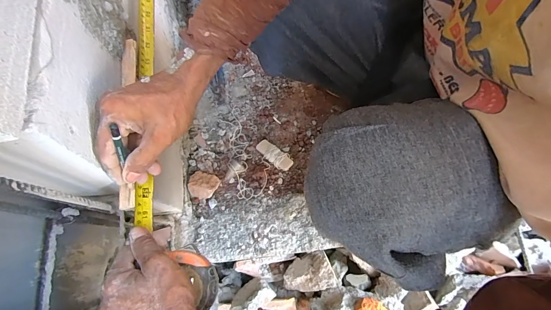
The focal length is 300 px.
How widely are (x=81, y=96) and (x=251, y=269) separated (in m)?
0.468

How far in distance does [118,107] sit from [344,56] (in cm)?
28.9

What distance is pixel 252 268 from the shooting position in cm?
62.3

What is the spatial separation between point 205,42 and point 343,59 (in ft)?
0.658

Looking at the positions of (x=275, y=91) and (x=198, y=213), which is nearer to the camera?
(x=198, y=213)

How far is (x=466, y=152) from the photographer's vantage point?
0.668ft

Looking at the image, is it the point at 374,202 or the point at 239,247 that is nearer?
the point at 374,202

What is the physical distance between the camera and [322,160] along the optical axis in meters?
0.219

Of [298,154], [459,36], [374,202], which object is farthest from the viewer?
[298,154]

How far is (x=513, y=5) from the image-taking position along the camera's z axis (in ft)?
0.638

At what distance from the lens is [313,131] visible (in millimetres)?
713

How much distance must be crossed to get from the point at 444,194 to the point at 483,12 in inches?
5.61

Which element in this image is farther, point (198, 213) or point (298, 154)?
point (298, 154)

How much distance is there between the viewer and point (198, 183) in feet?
2.002

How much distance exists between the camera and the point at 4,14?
200 mm

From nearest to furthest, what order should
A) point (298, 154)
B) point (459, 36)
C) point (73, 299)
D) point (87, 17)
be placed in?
point (459, 36), point (87, 17), point (73, 299), point (298, 154)

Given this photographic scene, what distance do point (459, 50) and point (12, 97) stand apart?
34.1 centimetres

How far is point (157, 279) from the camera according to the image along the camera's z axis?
271 mm

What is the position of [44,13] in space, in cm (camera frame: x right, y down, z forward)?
(-18.6, -11.4, 24.5)

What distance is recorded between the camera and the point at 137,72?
38.2 cm

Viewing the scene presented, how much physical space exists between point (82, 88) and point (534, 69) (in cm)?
35.5

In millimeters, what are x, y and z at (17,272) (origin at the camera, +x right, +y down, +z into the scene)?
(-270, 123, 318)

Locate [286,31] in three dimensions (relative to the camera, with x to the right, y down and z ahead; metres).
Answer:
(0.014, -0.161, 0.398)
